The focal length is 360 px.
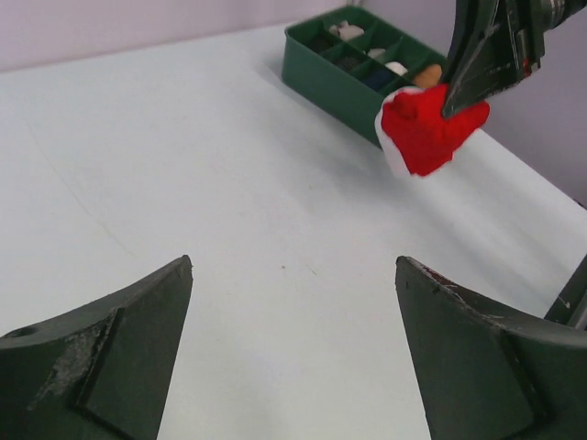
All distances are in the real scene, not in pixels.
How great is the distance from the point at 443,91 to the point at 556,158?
474mm

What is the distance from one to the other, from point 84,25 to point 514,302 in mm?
711

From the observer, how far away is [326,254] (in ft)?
1.432

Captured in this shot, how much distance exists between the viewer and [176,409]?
12.07 inches

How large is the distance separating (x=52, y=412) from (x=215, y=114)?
0.517 m

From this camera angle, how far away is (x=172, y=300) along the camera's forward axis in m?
0.125

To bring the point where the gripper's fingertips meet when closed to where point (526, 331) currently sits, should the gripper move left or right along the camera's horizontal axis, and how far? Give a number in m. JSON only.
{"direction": "right", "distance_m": 0.048}

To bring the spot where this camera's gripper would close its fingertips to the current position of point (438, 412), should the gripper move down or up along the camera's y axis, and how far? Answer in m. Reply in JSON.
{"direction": "down", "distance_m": 0.038}

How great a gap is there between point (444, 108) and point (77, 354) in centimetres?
37.5

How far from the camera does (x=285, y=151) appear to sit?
0.524m

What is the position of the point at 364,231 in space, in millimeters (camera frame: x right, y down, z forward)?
(89, 11, 472)

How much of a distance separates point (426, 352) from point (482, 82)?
0.337 m

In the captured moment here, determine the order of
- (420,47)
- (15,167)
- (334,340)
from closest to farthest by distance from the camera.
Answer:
(334,340)
(15,167)
(420,47)

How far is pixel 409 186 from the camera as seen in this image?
54.4 cm

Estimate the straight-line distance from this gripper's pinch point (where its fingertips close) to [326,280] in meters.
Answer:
0.273

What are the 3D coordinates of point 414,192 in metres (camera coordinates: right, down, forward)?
(0.177, -0.047, 0.539)

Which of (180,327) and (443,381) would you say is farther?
(180,327)

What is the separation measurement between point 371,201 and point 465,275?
0.520ft

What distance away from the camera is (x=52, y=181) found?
405 millimetres

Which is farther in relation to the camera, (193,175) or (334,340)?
(193,175)

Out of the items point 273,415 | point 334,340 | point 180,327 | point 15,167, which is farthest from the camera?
point 15,167

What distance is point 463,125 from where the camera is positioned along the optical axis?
37.5 centimetres

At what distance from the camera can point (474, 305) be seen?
0.302 feet

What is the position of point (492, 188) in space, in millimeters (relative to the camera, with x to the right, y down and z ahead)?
(324, -57, 591)

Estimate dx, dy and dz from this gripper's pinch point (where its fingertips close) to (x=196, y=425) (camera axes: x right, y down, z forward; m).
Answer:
(-0.083, 0.155, 0.154)

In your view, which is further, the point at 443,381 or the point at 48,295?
the point at 48,295

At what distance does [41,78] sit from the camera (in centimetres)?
49.5
